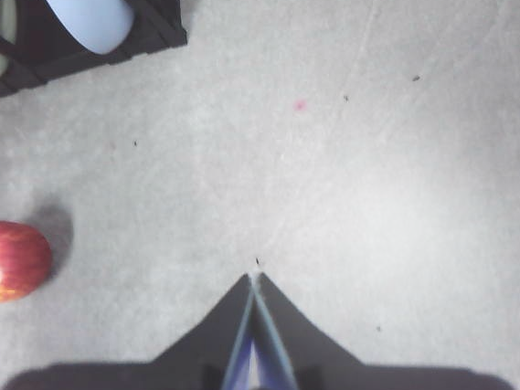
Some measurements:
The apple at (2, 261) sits 301 mm from the gripper's fingertips.
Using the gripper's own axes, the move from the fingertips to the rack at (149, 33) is 95 mm to the left, 81 mm up and 286 mm forward.
